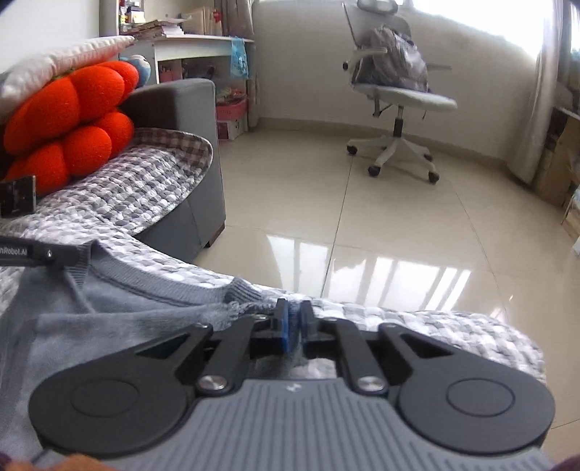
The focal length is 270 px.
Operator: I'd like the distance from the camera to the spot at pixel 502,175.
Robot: 1509 millimetres
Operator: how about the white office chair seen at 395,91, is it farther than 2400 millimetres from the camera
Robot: No
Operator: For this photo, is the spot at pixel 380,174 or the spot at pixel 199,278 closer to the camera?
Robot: The spot at pixel 199,278
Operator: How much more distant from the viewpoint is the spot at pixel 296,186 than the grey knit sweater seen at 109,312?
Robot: 1055 millimetres
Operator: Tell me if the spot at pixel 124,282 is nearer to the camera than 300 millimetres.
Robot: Yes
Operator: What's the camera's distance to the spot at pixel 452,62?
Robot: 1323 millimetres
